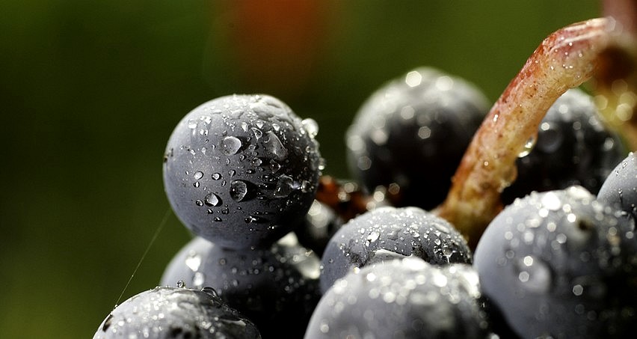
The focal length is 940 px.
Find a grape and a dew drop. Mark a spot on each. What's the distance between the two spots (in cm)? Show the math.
Grape: pixel (241, 170), depth ≈ 8.7 cm
Dew drop: pixel (534, 274), depth ≈ 7.3 cm
Gap in the image plane ≈ 2.5 cm
Depth gap = 8.7 - 7.3 = 1.4 cm
Distance = √(gap in the image plane² + depth gap²) = √(2.5² + 1.4²) = 2.9 cm
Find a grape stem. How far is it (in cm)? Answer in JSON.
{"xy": [520, 121], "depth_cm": 8.9}
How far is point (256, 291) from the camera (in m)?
0.092
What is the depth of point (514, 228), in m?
0.074
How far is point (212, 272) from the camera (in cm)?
9.3
